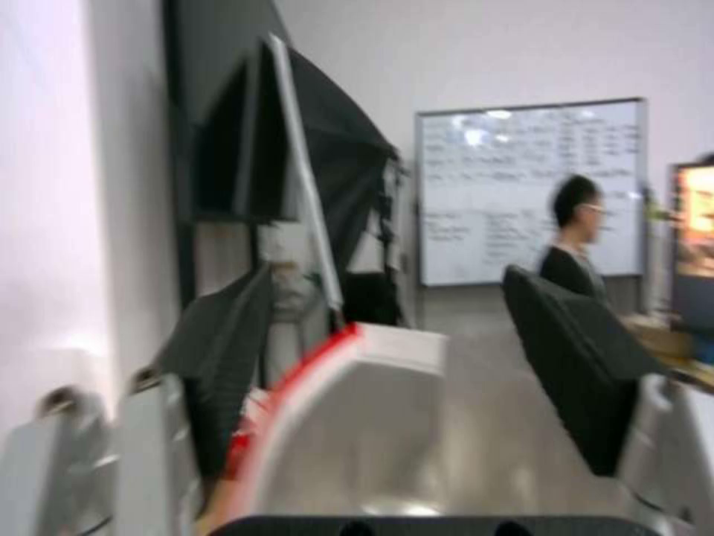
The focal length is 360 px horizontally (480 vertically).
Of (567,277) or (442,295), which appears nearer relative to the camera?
(567,277)

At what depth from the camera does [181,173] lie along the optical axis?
0.760 meters

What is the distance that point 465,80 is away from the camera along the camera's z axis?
250.1cm

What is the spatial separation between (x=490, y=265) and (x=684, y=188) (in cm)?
149.6

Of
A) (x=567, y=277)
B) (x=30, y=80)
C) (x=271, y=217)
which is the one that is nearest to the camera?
(x=30, y=80)

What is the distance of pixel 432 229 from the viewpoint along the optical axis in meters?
2.513

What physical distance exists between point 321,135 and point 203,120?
54.0 centimetres

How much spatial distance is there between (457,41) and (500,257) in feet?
3.812

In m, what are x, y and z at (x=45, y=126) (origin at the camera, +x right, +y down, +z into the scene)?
(-0.604, -0.207, 0.693)

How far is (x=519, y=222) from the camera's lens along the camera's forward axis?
247.8 cm

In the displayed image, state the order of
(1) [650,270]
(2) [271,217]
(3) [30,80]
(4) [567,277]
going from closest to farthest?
(3) [30,80], (2) [271,217], (4) [567,277], (1) [650,270]

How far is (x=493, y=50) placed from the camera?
2474 millimetres

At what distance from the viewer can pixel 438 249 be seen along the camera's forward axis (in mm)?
2520

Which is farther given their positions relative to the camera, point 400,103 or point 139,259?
point 400,103

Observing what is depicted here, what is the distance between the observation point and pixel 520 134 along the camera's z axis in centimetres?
243.7

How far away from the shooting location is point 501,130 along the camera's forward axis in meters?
2.445

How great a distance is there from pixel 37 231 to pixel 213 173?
1.133 feet

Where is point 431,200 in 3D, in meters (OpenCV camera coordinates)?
(0.502, -0.356, 2.502)

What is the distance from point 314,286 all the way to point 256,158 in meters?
1.405

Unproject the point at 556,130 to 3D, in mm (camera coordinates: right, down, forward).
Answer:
(1334, -700, 2418)

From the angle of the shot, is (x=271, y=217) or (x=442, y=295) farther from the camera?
(x=442, y=295)

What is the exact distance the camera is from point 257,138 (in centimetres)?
110.2

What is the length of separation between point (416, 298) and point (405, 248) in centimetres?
28.8
